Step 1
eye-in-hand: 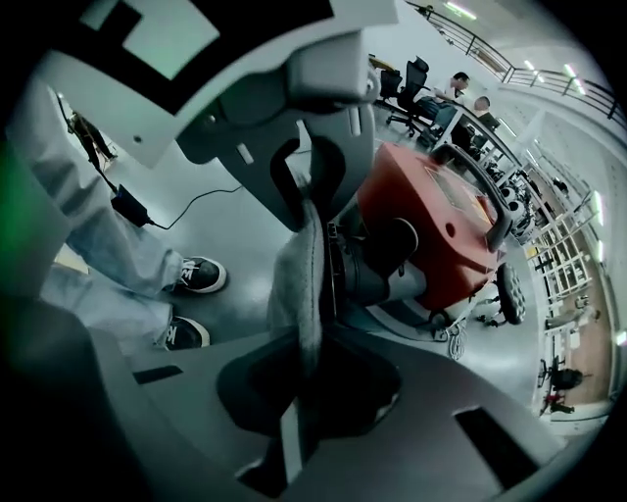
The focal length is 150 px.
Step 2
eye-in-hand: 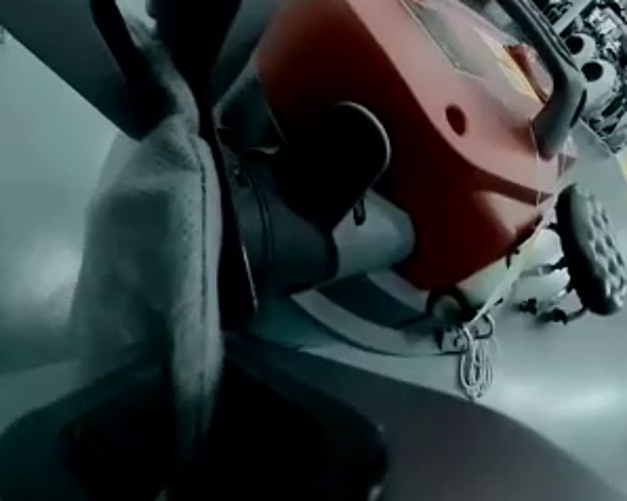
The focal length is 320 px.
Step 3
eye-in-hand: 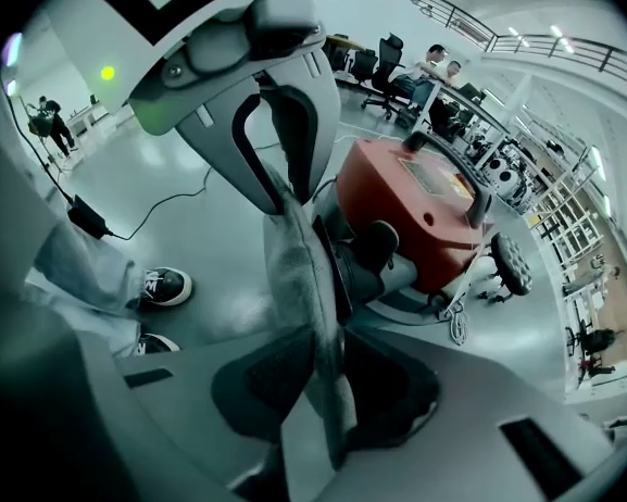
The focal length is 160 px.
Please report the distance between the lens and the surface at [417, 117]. 1.373 m
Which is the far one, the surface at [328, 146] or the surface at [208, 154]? the surface at [328, 146]
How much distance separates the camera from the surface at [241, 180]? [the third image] 0.085 m
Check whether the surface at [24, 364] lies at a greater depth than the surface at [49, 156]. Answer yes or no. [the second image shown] no
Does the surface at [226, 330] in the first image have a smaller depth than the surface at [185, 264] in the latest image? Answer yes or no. yes
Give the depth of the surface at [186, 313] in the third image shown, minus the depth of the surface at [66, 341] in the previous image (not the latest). 0.067 m
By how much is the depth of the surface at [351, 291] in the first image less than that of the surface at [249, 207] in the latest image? 0.512 m
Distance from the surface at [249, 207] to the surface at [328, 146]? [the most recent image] 0.582 m
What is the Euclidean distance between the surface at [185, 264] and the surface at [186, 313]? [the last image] 0.158 m
